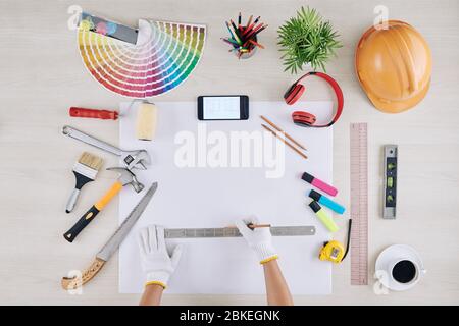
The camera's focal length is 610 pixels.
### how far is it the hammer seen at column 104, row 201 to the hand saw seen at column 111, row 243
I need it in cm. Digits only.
12

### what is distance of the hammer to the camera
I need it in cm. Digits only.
173

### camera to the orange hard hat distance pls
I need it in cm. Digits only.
161

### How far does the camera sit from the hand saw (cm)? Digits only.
174

